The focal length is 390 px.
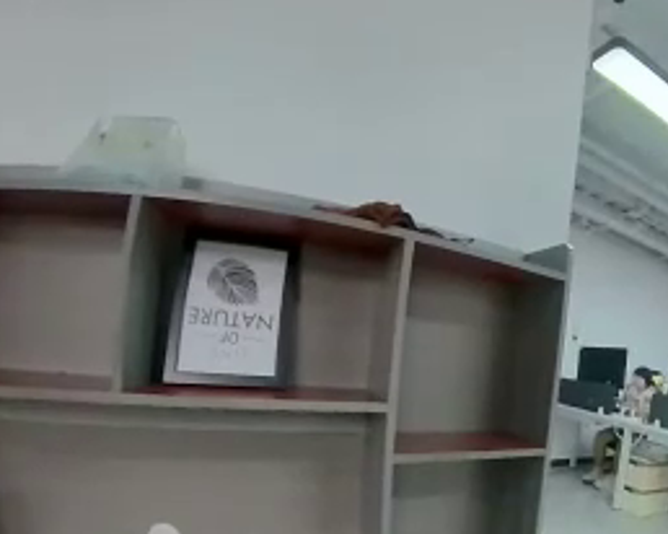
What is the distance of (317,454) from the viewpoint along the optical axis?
21.62 inches

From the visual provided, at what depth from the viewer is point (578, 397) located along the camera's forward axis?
2404mm

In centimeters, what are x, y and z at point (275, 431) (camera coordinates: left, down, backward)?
(9.2, 21.8, -54.5)

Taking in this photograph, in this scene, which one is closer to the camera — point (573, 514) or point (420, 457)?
point (420, 457)

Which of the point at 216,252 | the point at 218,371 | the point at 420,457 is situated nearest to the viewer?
the point at 420,457

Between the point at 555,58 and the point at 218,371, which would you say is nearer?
the point at 218,371

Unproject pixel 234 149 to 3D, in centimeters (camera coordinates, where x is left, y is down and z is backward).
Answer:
(14.2, -16.4, -61.1)

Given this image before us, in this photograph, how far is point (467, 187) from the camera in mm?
655

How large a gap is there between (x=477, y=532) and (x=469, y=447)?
9.09 inches

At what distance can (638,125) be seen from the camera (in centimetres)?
207.5

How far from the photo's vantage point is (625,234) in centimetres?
299.1

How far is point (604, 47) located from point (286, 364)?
1683mm

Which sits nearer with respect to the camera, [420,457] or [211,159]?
[420,457]

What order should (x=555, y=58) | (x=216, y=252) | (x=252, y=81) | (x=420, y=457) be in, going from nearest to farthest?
(x=420, y=457)
(x=216, y=252)
(x=252, y=81)
(x=555, y=58)

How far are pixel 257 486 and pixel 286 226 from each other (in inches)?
13.80

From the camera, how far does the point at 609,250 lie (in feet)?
10.028

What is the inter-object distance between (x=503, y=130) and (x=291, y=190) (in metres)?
0.378

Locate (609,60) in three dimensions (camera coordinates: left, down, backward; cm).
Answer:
(-96.6, -92.3, -132.7)

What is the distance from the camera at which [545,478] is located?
18.08 inches

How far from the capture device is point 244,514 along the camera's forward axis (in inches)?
20.68

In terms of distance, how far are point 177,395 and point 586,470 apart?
3.467 meters

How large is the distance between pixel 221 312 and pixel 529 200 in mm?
530

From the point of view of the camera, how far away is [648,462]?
1.662 m
